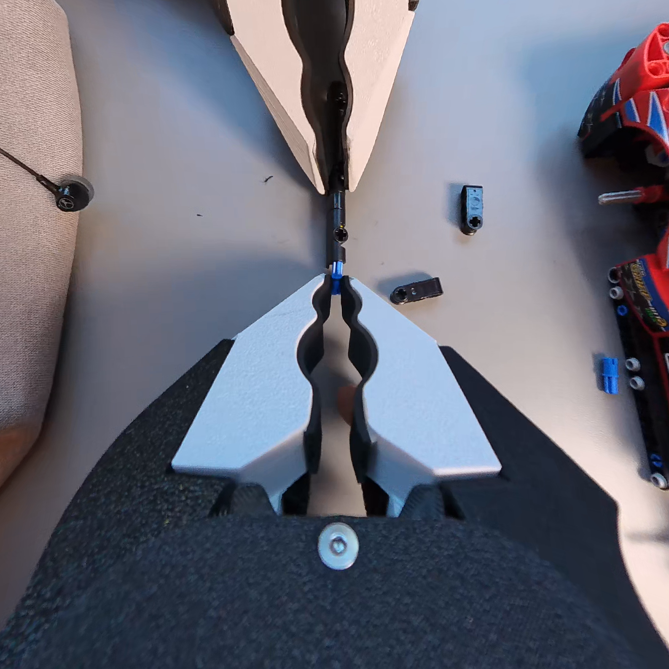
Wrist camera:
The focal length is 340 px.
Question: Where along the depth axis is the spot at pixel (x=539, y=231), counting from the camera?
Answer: ~15.7 centimeters

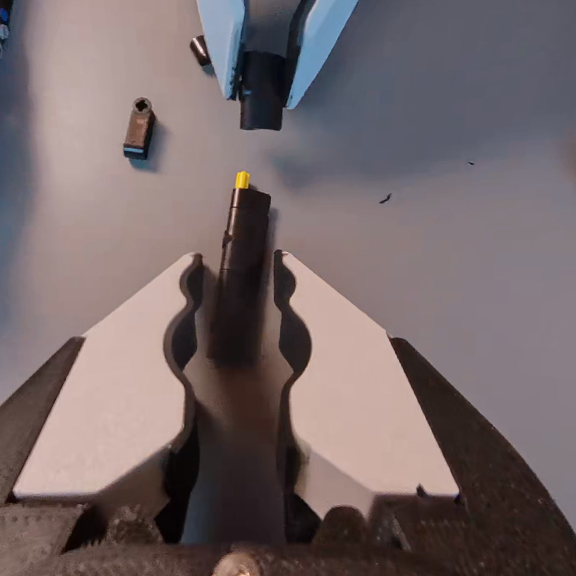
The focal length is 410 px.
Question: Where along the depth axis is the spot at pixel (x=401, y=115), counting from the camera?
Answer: ~17.7 centimeters

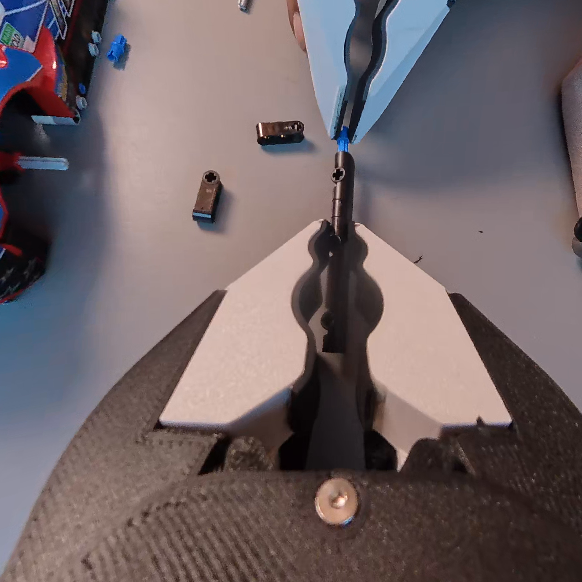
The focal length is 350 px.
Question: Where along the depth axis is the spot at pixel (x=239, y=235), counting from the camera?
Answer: ~16.1 centimeters

